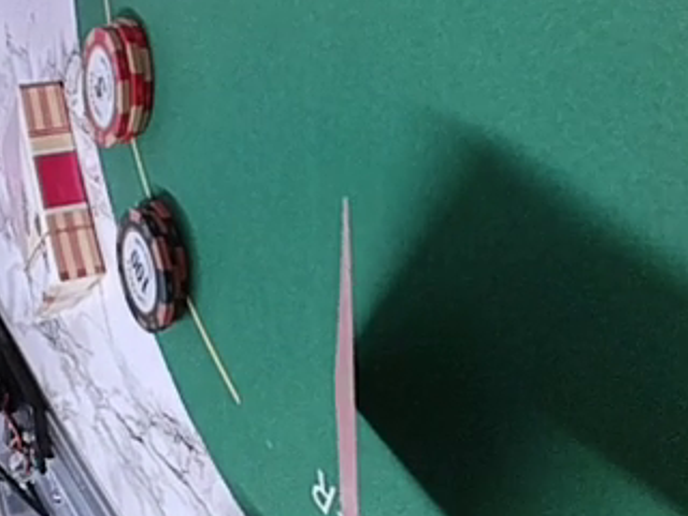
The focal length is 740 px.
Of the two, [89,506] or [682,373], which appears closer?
[682,373]

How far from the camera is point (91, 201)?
0.294 metres

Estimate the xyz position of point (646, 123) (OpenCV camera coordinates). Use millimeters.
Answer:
(41, -19, 95)

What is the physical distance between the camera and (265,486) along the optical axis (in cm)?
20.6

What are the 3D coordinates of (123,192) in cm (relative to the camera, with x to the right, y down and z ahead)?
(-7.8, -2.4, 25.5)

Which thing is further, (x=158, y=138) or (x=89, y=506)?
(x=89, y=506)

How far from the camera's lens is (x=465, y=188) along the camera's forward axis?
0.125 m

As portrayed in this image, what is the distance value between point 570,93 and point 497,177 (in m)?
0.020

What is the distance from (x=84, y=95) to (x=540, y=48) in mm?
183

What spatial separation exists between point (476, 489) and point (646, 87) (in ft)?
0.265

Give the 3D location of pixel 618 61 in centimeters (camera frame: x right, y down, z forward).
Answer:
(3.8, -2.8, 9.7)

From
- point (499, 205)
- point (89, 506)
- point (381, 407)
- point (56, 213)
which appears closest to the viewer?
point (499, 205)

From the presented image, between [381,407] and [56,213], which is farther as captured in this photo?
[56,213]

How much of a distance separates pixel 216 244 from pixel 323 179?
0.184 ft

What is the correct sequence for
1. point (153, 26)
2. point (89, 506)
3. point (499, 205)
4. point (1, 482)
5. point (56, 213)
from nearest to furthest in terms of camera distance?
point (499, 205)
point (153, 26)
point (56, 213)
point (89, 506)
point (1, 482)

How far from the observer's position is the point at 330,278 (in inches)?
6.38

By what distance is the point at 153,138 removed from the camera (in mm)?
226

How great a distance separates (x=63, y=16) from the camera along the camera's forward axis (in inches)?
11.41

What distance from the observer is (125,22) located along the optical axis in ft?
0.728

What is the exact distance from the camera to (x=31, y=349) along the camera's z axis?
1.495ft

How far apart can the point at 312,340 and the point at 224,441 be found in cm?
7.0

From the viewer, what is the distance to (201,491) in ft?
0.837

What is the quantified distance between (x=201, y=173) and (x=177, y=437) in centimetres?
11.0
